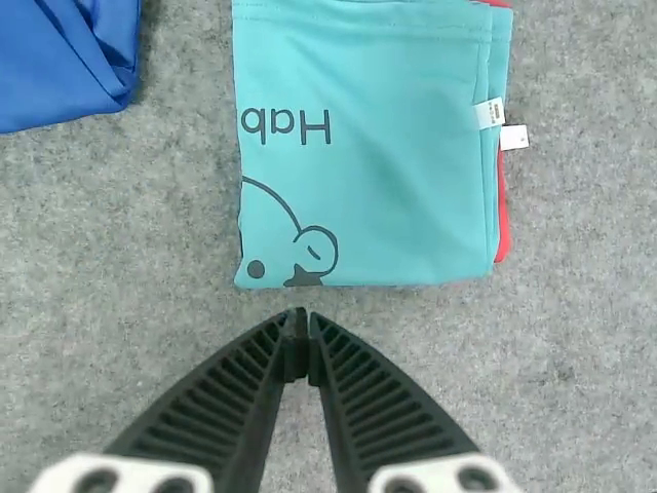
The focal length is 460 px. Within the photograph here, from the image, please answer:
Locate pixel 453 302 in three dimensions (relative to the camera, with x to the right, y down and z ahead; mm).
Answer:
(84, 39, 305)

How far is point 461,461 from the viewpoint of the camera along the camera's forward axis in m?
0.076

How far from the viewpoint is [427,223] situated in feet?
0.832

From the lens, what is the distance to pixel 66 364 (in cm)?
26.2

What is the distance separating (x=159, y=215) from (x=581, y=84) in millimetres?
288

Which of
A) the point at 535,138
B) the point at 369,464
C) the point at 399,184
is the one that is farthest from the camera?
the point at 535,138

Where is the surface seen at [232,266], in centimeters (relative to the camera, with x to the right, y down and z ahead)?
(-5.5, 1.4, 27.7)

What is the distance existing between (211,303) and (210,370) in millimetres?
178

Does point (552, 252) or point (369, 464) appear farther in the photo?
point (552, 252)

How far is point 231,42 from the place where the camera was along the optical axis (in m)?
0.272

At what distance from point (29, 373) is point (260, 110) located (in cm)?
19.3

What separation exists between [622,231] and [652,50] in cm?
13.0

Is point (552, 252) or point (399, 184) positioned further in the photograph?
point (552, 252)

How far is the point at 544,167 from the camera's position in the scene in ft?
1.031

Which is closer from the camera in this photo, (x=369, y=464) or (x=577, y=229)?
(x=369, y=464)

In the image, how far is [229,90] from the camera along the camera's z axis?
0.895 ft

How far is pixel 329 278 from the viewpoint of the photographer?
25.9 centimetres

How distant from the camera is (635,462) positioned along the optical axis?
1.095ft

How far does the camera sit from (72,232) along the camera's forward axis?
0.260 m

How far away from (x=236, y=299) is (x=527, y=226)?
0.646 ft

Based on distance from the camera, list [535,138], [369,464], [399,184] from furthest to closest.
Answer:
1. [535,138]
2. [399,184]
3. [369,464]

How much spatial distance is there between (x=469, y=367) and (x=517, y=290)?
0.061m

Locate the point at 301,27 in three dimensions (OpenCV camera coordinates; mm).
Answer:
(-12, -114, 246)
